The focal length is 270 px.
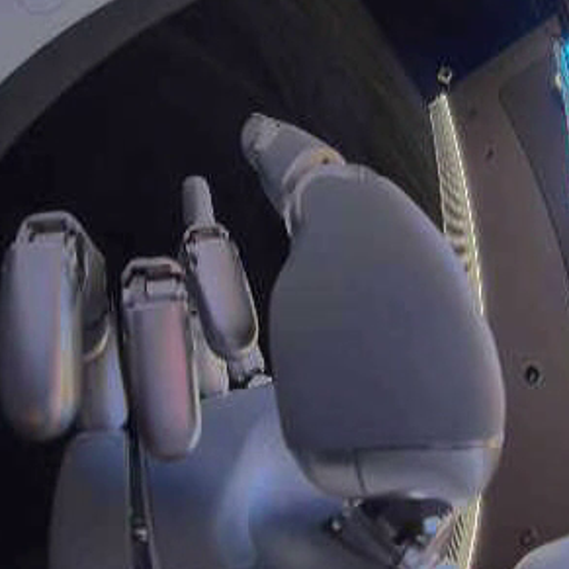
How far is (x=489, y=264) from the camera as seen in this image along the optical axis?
149.8cm

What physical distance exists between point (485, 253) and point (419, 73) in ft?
5.631

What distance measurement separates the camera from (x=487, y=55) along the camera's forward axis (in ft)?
5.981

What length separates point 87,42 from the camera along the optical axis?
151 mm

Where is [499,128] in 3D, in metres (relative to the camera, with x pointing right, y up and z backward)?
(1.848, 0.972, -1.632)

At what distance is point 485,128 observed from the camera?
175.1cm

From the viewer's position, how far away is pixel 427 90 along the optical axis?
7.558ft

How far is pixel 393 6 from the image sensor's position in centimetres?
176.6

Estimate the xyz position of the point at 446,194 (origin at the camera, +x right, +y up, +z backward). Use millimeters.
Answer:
(1409, 574, -1973)

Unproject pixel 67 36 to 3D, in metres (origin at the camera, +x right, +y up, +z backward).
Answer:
(-0.175, 0.151, -0.125)

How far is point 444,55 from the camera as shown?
197.5 cm

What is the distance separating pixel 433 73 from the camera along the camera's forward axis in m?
2.146

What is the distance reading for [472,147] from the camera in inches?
72.53
